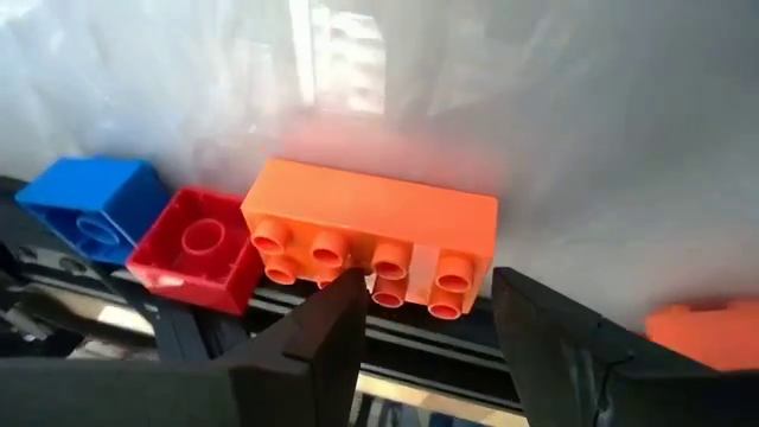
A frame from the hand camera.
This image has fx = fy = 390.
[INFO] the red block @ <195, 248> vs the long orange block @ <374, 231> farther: red block
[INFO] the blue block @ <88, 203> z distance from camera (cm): 10.4
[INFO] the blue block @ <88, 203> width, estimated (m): 0.036
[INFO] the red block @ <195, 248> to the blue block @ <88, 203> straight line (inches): 1.2
